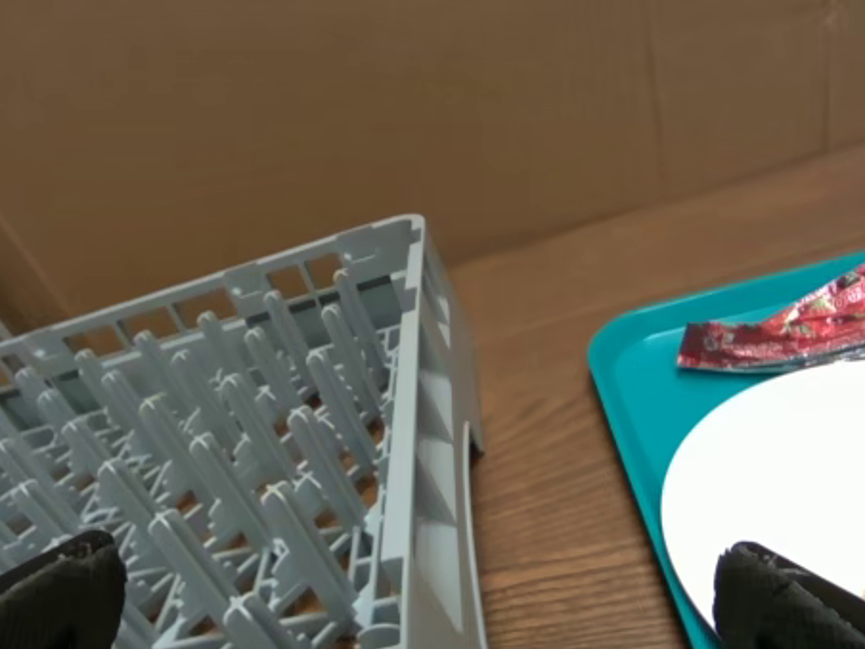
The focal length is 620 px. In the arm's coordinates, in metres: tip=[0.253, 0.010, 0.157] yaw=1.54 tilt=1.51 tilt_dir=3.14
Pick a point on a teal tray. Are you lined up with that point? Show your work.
Teal tray: pixel (657, 399)
Where the gripper would land, going straight down: below the picture
Offset right in the picture: about 0.090 m
Offset up in the picture: about 0.229 m
Picture right, in the arm's axes = (cos(yaw), sin(yaw)) = (cos(1.54), sin(1.54)) = (0.031, 1.000)
Picture up, in the arm's axes = (-sin(yaw), cos(yaw)) = (-1.000, 0.031)
Move = offset right * picture right + offset up * picture up = 0.090 * (0.031, 1.000) + 0.229 * (-1.000, 0.031) = (-0.226, 0.097) m
New position = tip + move = (0.253, 0.010) + (-0.226, 0.097) = (0.027, 0.107) m
Distance to move = sqrt((-0.226)^2 + 0.097^2) = 0.246 m
Lined up (within 0.02 m)? 0.246 >= 0.02, so no
